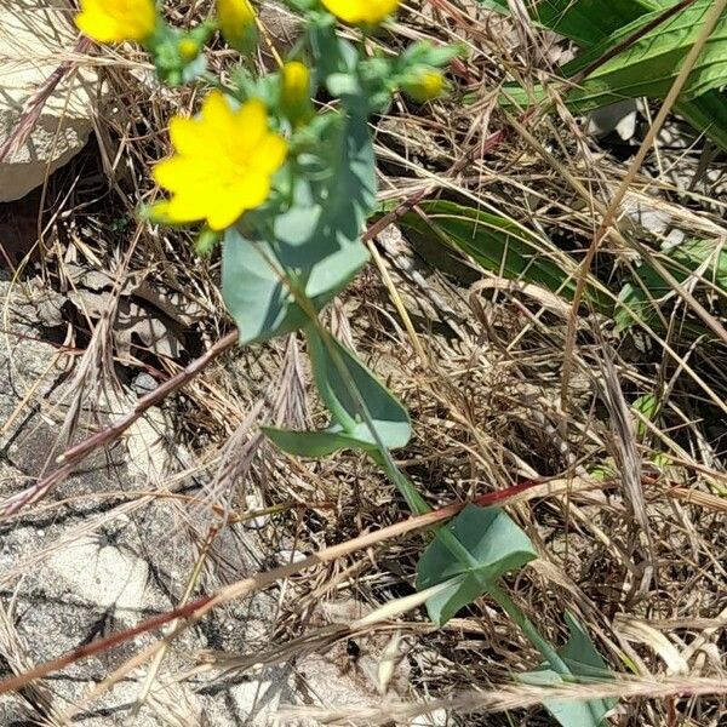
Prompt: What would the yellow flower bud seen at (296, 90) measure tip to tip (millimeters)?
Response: 10 mm

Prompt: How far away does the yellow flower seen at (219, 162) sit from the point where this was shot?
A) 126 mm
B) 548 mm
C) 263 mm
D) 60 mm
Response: C

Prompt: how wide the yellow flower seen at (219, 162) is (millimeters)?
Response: 24 mm

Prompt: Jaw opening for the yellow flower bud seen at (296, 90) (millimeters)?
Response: 5 mm

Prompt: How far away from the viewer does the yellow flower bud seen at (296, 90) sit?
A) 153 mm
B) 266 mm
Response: B

